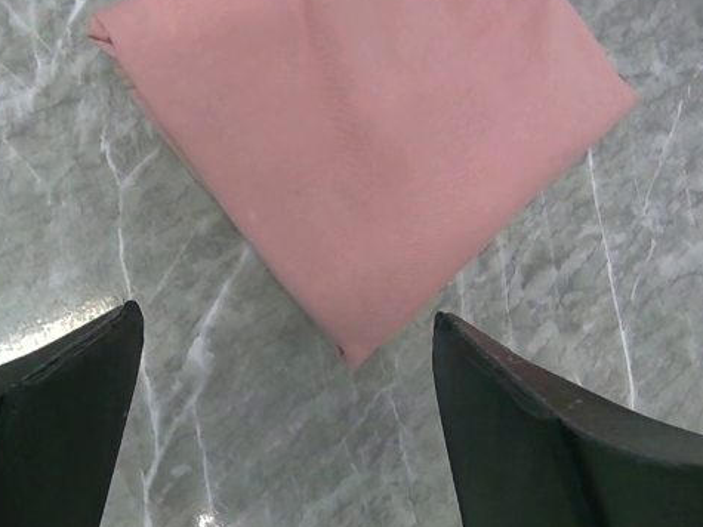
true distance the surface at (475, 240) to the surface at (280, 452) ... 15.4 cm
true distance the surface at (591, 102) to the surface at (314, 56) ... 18.4 cm
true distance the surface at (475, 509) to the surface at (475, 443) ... 1.4 cm
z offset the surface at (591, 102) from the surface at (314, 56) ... 6.7 cm
